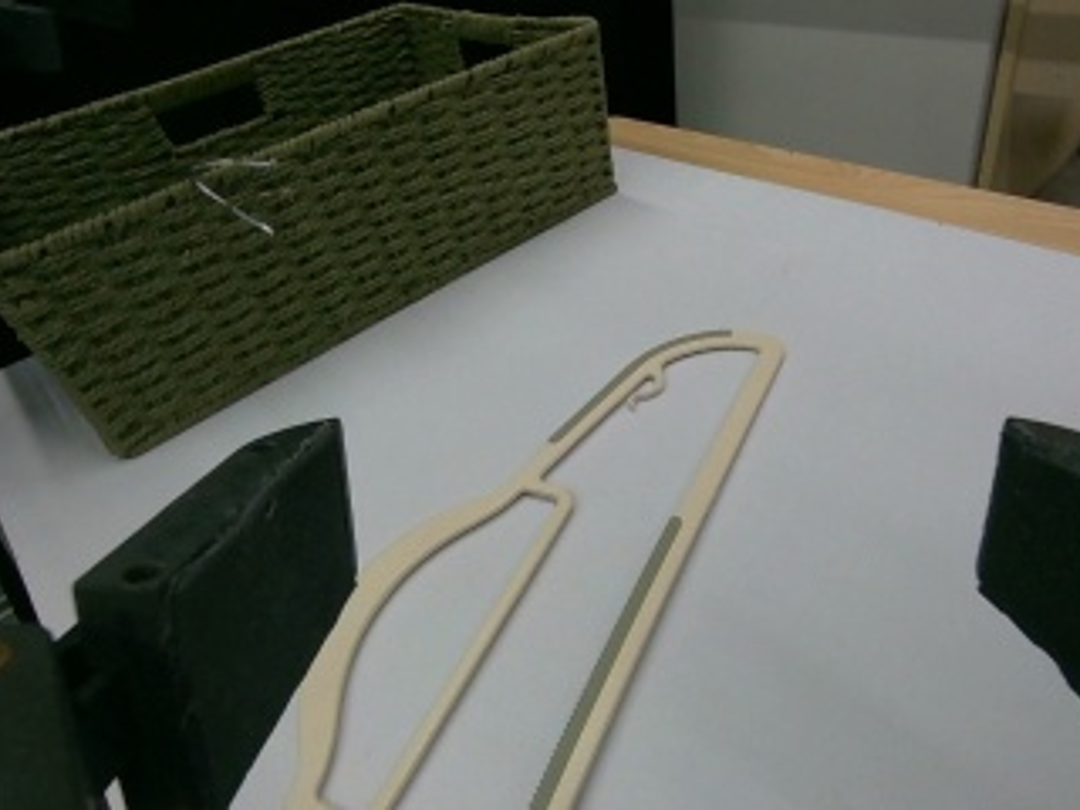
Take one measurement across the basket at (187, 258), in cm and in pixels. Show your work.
Real span ≈ 36.7 cm
Edges: (4, 313), (605, 121)
Apparent span = √((605 - 4)² + (313 - 121)²) = 631 px
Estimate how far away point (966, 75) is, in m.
1.329
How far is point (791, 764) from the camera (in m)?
0.223
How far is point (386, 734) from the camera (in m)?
0.249
